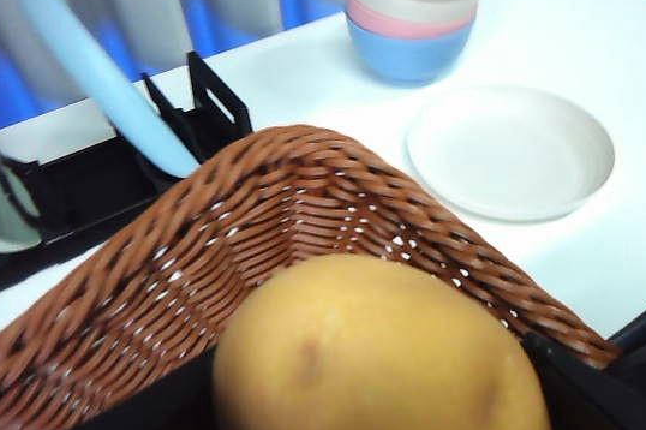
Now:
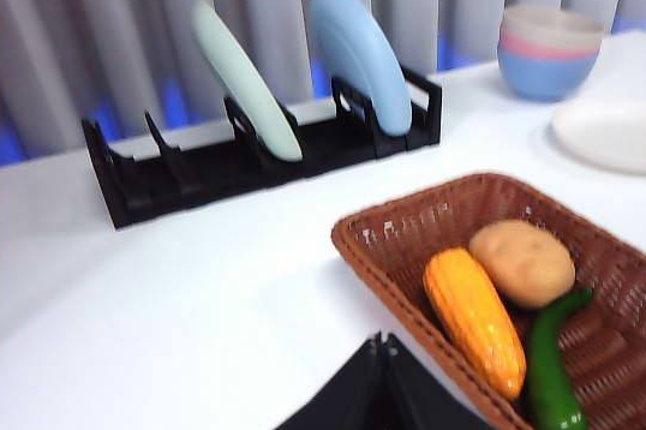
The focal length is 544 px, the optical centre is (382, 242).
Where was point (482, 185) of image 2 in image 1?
hidden
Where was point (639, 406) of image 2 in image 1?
out of view
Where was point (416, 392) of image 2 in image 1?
on the gripper
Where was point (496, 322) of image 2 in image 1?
out of view
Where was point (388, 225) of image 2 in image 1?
hidden
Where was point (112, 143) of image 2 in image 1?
out of view
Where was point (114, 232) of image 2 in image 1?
out of view
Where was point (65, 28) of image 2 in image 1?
out of view
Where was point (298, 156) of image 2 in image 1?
[41, 234]
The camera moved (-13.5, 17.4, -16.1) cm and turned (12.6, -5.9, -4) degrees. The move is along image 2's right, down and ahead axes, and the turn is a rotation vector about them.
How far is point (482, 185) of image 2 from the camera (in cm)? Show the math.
Same point in image 1: hidden, so can't triangulate
Estimated depth ≈ 51.4 cm
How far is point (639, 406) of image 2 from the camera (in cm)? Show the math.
Same point in image 1: out of view, so can't triangulate
Estimated depth ≈ 37.0 cm
